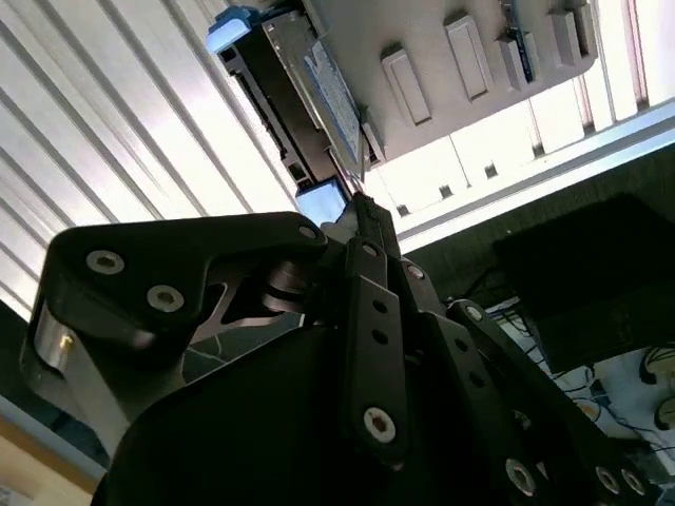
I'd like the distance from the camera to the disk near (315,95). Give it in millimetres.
Somewhere near 188 millimetres.
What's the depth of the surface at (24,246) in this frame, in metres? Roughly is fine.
0.40 metres or so.
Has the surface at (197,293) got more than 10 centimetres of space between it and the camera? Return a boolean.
False
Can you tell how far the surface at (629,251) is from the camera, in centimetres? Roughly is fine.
It's roughly 106 centimetres from the lens.
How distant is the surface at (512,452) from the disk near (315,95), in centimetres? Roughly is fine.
It's about 16 centimetres.
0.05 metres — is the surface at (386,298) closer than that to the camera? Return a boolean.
False
